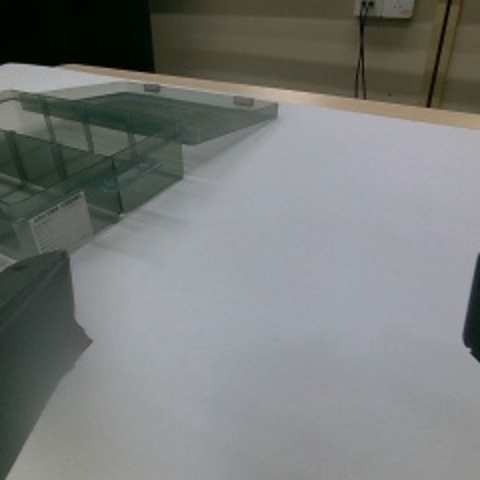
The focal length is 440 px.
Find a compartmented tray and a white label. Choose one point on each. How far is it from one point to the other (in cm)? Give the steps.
Compartmented tray: pixel (27, 167), depth ≈ 30.1 cm
White label: pixel (59, 225), depth ≈ 22.7 cm
Offset across the image ≈ 6.7 cm
Depth offset = 30.1 - 22.7 = 7.4 cm
Total distance = √(offset across the image² + depth offset²) = √(6.7² + 7.4²) = 10.0 cm
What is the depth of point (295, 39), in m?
1.492
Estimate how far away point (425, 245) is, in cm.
23.1
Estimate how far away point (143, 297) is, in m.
0.210
